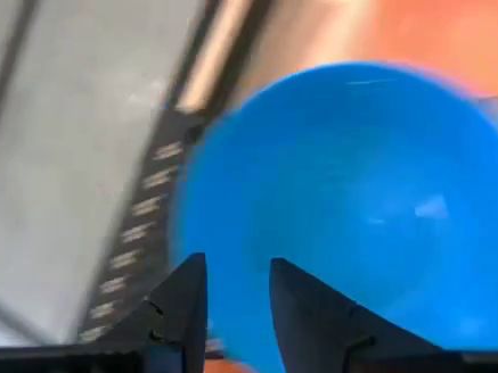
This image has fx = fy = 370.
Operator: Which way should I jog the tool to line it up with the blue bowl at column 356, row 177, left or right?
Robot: With the gripper as reference, the blue bowl sits to the right.
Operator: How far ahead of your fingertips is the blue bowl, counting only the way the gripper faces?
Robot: Projected onto the approach axis, the distance from the fingertips to the blue bowl comes to 4.5 cm.
